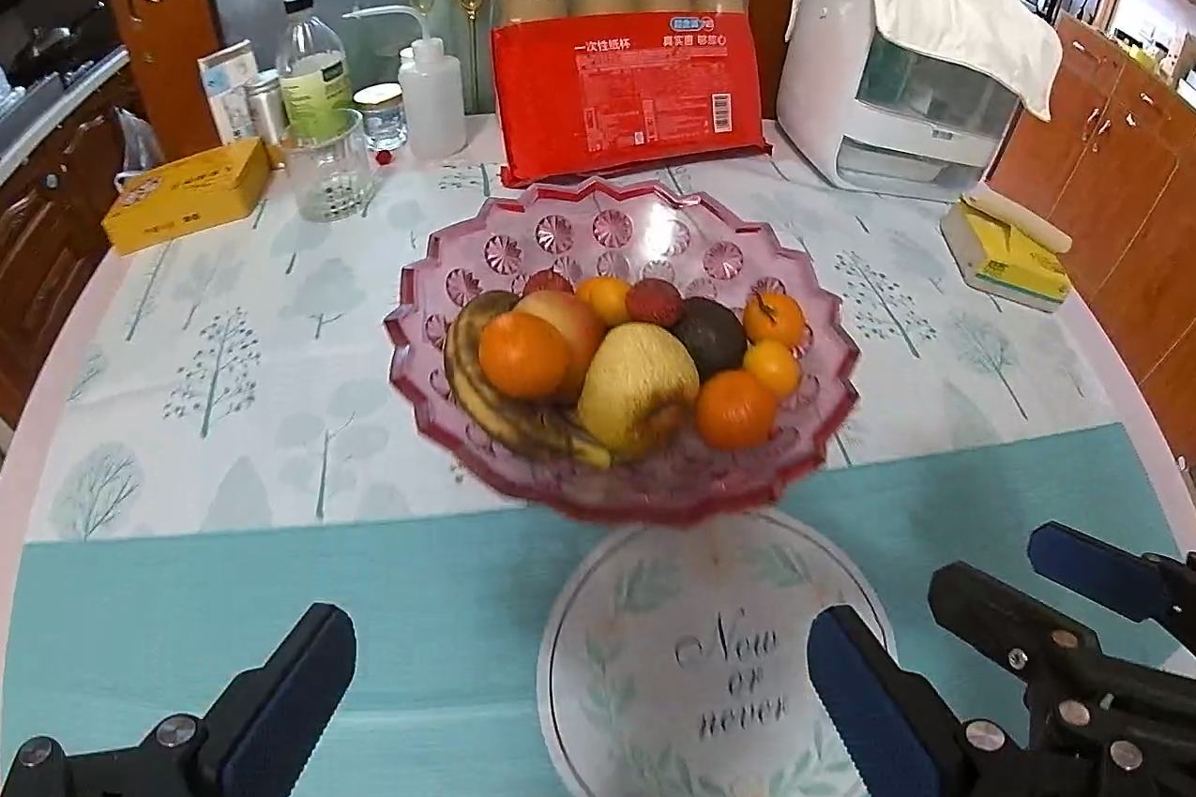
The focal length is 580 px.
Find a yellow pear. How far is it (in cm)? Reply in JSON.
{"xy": [634, 386], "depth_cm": 29.1}
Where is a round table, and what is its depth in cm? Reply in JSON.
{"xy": [139, 342], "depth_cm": 39.4}
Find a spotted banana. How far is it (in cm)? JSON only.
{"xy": [483, 397], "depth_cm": 28.8}
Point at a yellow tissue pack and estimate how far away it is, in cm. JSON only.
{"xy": [1009, 256], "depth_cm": 42.6}
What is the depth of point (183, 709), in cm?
24.9
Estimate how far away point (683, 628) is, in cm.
29.3
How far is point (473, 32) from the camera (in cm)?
54.0
